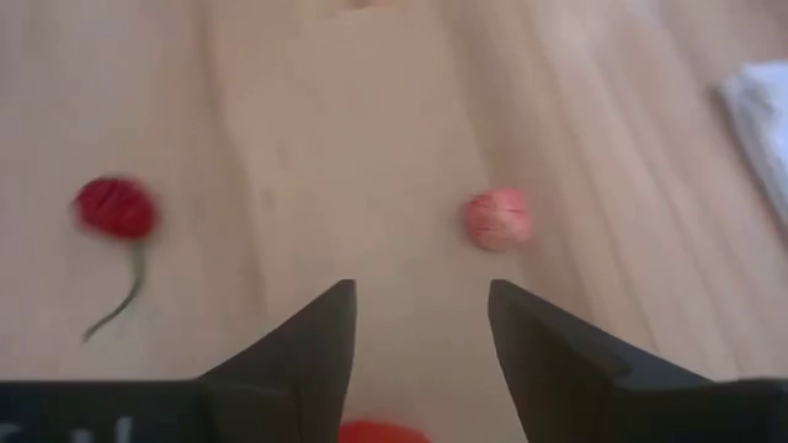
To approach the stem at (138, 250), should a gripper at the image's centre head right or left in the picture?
left
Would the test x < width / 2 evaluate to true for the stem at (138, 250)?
yes
